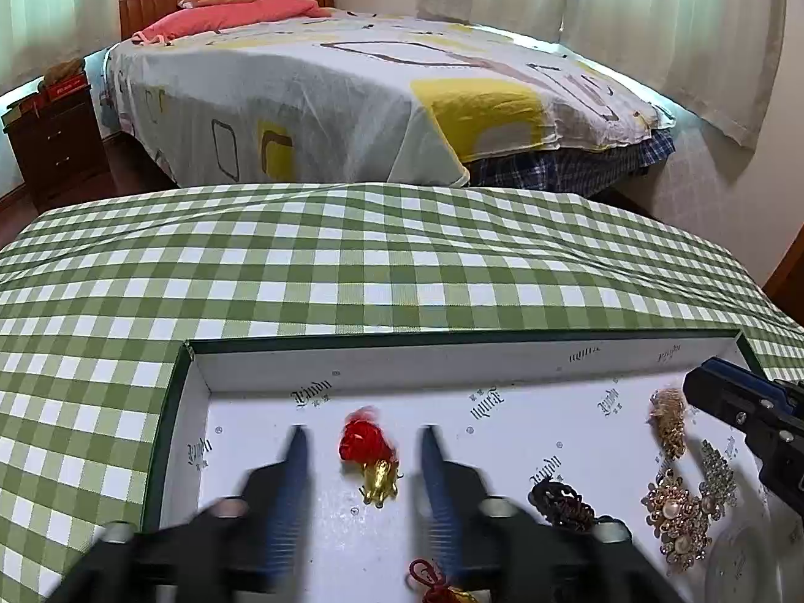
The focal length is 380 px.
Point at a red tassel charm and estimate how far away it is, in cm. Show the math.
Pixel: (366, 447)
Edges: (348, 418), (391, 497)
Apparent size = sqrt((391 - 348)^2 + (497 - 418)^2) = 90 px
Physical size: about 3.5 cm
Distance from the camera = focal length * physical size / apparent size = 380 * 3.5 / 90 = 14.8 cm
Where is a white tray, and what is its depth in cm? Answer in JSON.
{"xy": [523, 411], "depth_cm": 15.8}
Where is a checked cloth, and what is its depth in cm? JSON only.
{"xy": [196, 267], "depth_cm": 20.7}
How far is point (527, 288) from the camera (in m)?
0.20
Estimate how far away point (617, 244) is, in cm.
29.4
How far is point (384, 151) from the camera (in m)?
0.32
